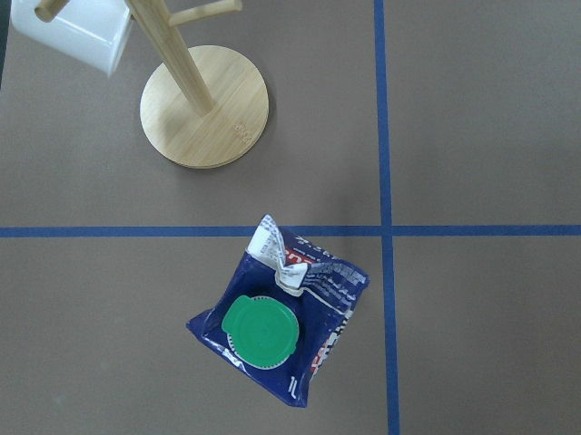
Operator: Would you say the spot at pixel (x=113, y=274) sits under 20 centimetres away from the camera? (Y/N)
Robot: N
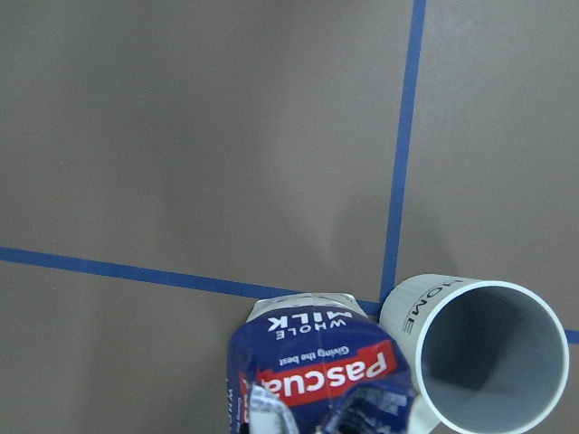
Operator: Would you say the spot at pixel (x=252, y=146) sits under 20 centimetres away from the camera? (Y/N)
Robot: N
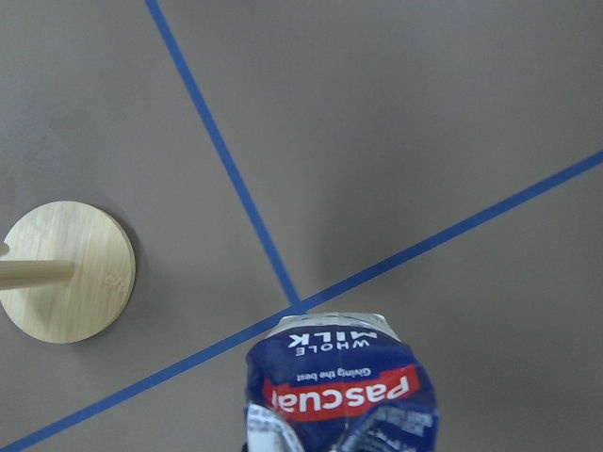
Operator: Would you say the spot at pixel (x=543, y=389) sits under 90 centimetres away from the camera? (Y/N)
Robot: Y
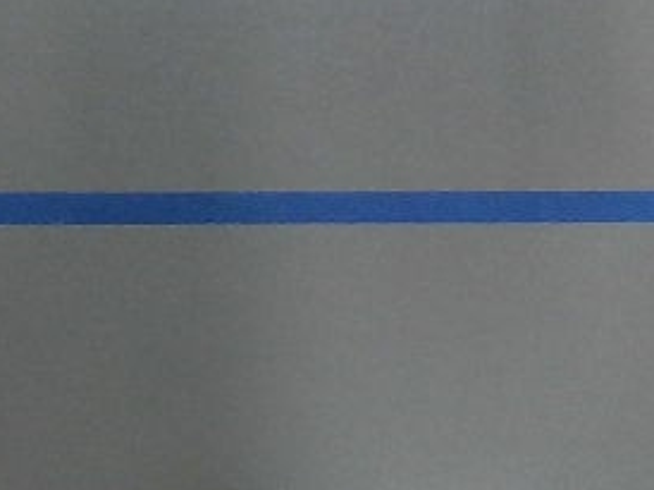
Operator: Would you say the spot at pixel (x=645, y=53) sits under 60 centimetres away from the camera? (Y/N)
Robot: Y
